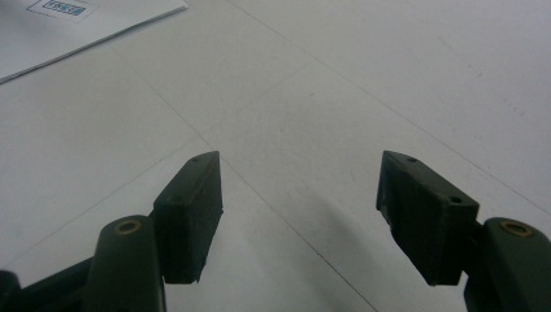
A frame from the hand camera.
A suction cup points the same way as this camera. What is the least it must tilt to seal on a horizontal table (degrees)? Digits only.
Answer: 32
